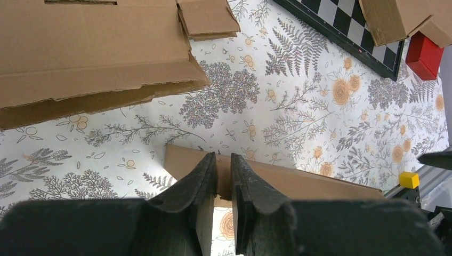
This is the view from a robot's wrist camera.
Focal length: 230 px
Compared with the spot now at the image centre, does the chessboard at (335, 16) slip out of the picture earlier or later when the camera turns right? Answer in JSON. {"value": "later"}
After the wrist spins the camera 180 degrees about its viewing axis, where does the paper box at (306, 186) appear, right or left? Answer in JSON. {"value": "left"}
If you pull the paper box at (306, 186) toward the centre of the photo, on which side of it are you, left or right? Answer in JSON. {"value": "left"}
